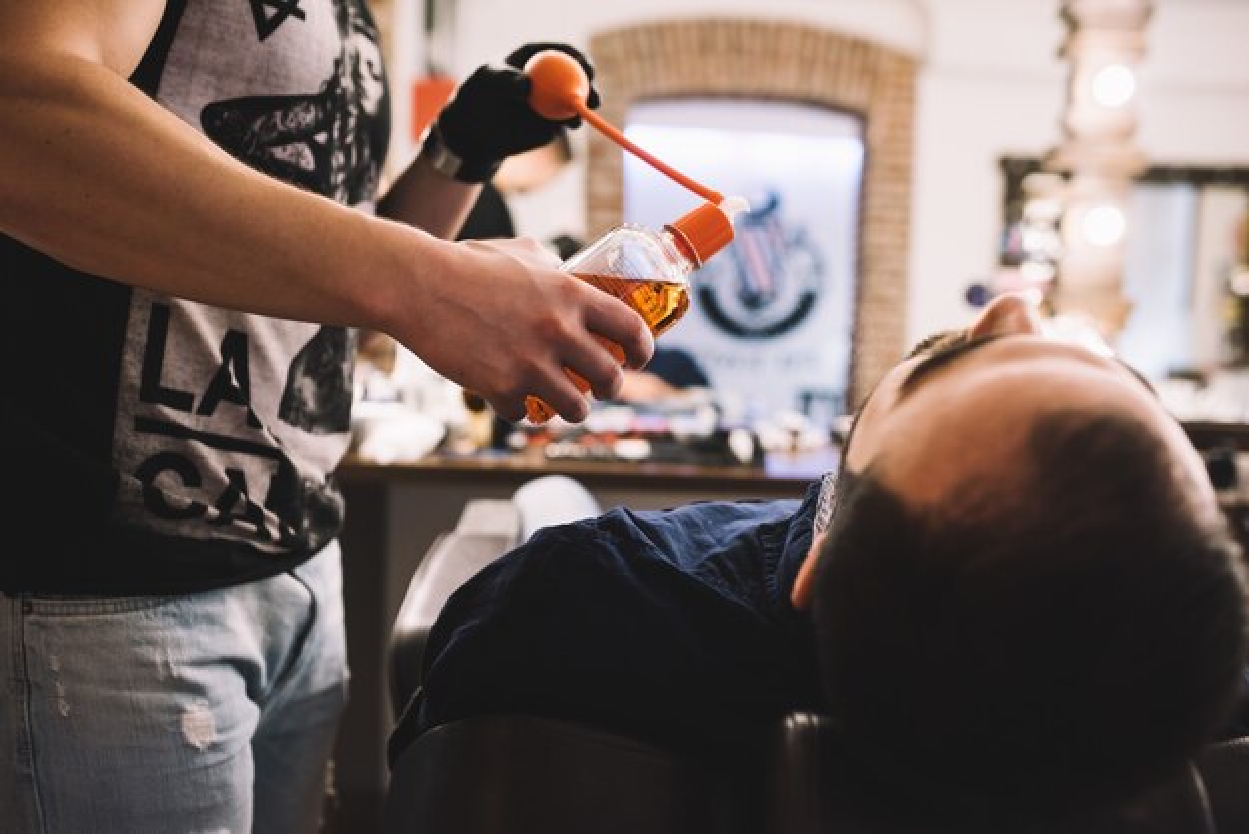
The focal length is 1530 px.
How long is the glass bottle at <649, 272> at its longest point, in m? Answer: approx. 0.174 metres
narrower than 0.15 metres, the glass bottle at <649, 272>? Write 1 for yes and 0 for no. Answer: 1
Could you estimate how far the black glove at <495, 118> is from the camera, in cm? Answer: approx. 107.8 centimetres
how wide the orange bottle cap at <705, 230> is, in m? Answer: approx. 0.033 metres
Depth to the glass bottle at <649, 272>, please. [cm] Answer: approx. 89.9 centimetres
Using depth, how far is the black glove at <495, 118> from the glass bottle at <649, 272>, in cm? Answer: approx. 24.2 centimetres
